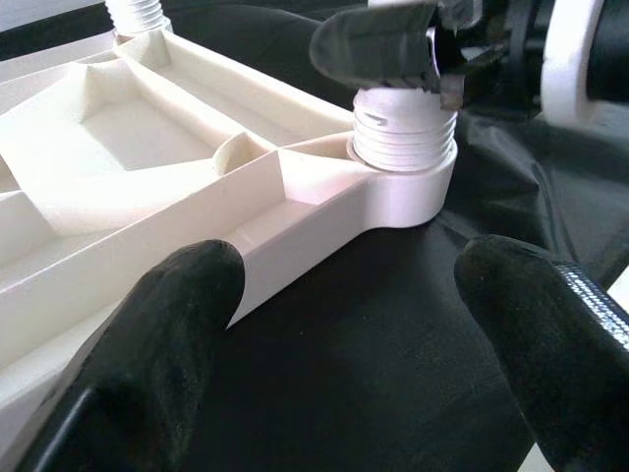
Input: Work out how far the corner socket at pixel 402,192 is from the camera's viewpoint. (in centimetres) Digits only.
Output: 20.3
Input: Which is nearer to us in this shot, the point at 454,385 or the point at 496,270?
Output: point at 496,270
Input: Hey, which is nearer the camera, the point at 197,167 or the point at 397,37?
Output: point at 397,37
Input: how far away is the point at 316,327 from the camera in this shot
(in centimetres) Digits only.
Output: 18.8
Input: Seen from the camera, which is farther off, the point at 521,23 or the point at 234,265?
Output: point at 521,23
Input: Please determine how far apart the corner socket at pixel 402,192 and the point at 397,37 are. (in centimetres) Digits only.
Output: 9.0
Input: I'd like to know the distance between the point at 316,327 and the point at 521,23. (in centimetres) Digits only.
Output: 14.0
